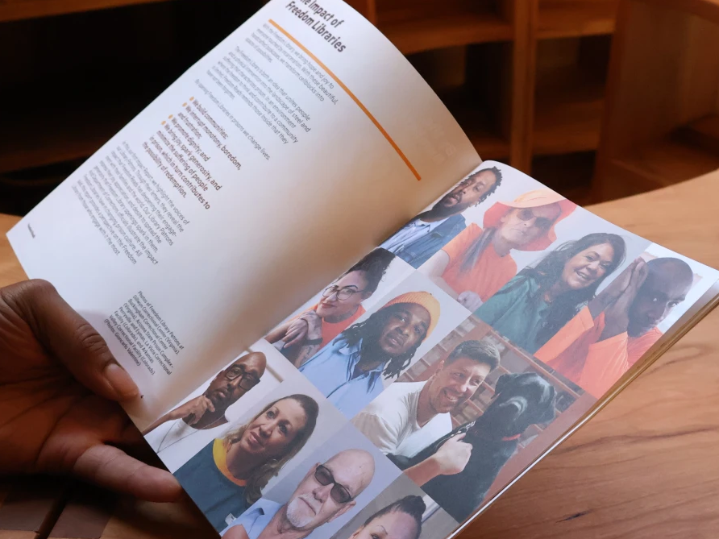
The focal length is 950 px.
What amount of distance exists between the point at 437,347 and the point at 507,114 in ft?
6.12

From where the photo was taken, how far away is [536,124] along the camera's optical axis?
2481 millimetres

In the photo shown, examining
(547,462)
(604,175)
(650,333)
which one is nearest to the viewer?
(650,333)

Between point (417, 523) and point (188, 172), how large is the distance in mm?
299

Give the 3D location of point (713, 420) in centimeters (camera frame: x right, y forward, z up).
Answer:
(24, 63, -10)

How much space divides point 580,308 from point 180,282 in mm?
266

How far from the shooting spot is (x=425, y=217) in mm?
656

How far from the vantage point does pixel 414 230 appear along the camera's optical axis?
2.13 ft

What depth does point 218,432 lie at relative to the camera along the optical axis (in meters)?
0.58

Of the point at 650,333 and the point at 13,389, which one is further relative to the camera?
the point at 13,389

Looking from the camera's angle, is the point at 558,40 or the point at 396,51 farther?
the point at 558,40

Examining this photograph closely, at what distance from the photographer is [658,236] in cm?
85

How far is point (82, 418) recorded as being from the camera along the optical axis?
24.8 inches

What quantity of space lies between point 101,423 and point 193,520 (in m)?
0.10

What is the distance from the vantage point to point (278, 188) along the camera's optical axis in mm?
643

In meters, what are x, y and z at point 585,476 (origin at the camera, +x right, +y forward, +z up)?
(0.14, 0.59, -0.13)

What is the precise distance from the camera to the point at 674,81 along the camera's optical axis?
1.83 metres

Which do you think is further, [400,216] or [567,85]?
[567,85]

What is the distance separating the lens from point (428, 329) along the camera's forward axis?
1.92 ft

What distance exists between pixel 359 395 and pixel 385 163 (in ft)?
0.55

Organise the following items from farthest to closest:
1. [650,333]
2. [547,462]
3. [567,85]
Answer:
1. [567,85]
2. [547,462]
3. [650,333]

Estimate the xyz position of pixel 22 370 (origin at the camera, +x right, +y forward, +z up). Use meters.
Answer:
(-0.23, 0.66, -0.07)

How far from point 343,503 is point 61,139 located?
1652 millimetres
